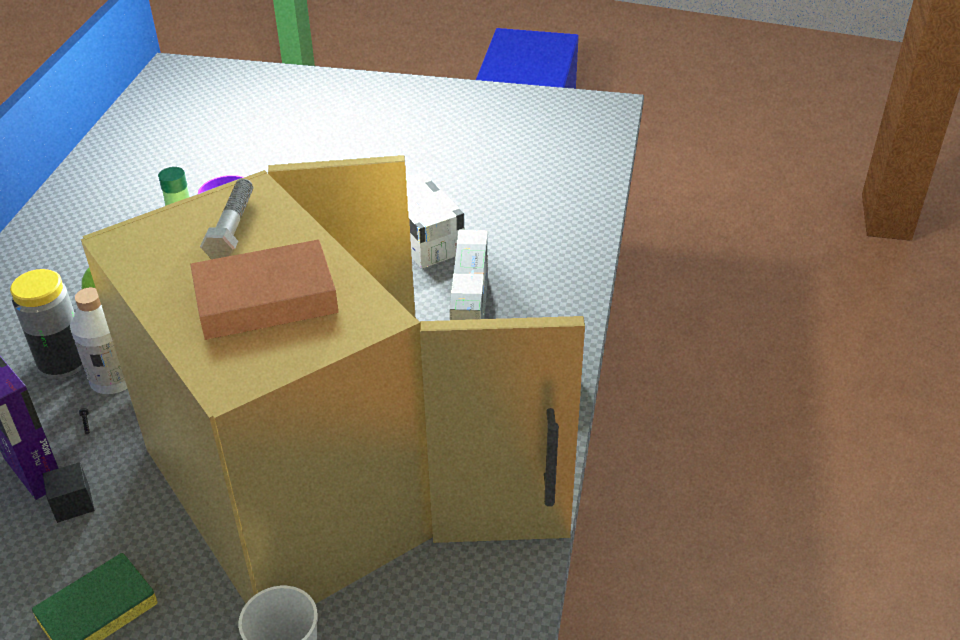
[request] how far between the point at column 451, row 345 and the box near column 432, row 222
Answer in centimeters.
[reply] 55.9
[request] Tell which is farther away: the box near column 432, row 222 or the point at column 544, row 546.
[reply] box near column 432, row 222
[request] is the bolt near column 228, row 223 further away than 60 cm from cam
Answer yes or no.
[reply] yes
